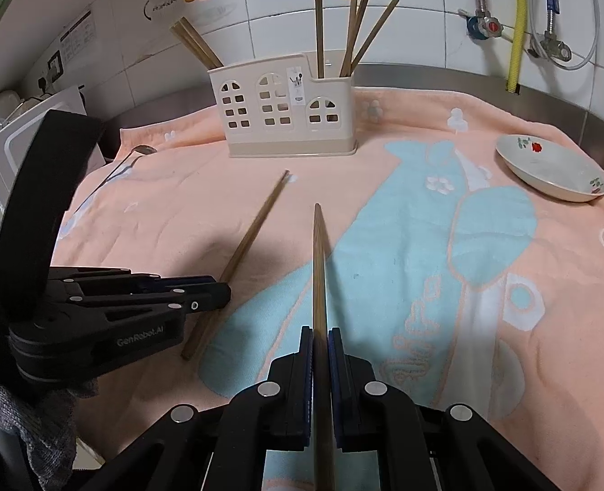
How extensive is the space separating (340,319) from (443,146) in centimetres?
33.8

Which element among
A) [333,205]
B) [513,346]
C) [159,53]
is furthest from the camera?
[159,53]

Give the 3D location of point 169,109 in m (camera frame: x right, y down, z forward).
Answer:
(-0.285, -0.295, 0.496)

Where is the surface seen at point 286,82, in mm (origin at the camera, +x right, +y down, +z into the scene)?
(-22, -205, 306)

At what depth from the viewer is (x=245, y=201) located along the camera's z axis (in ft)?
0.981

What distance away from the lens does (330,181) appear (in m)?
0.309

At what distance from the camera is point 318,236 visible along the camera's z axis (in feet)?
0.722

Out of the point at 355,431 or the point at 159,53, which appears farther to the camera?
the point at 159,53

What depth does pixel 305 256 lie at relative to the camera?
22.1 centimetres

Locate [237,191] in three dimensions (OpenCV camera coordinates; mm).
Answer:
(-77, -65, 321)

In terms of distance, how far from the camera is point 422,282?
0.596ft

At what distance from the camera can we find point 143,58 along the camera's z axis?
17.36 inches

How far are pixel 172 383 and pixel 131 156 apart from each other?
0.504 meters

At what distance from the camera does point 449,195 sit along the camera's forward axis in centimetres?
26.2

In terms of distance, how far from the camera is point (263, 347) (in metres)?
0.163

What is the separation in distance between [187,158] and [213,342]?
37.8 centimetres

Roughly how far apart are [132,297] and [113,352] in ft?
0.123

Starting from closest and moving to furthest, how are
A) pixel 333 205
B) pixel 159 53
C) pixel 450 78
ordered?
pixel 333 205, pixel 450 78, pixel 159 53

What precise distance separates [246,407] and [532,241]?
262 mm

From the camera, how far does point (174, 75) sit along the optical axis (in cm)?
46.7

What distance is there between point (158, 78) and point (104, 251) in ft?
1.422

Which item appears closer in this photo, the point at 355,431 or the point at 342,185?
the point at 355,431

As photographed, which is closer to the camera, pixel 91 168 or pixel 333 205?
pixel 333 205
